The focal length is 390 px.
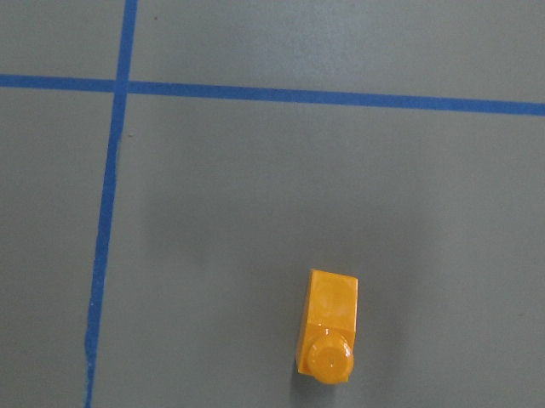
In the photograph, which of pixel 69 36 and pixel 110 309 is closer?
pixel 110 309

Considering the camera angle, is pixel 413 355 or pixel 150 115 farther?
pixel 150 115

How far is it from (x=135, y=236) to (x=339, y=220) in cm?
15.0

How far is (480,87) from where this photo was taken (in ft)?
0.976

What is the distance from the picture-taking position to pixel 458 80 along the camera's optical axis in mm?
298

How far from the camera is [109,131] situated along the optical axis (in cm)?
29.7

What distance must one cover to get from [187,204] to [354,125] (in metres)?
0.138

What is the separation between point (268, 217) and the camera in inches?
11.38

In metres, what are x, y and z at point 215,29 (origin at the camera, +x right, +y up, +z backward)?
(-0.045, 0.134, -0.305)

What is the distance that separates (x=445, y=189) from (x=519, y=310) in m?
0.100

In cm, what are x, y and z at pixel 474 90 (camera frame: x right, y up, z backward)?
(15.2, 8.5, -29.7)

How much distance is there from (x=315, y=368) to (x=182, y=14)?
0.892 feet

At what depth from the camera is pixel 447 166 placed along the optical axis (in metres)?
0.291

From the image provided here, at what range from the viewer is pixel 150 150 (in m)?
0.295

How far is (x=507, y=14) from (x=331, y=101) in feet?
0.507

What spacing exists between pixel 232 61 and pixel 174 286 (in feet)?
0.572

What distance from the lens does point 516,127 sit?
11.57 inches

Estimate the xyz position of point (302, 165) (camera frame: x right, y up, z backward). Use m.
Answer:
(0.022, 0.028, -0.293)

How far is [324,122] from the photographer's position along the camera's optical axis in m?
0.296

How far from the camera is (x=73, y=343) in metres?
0.281
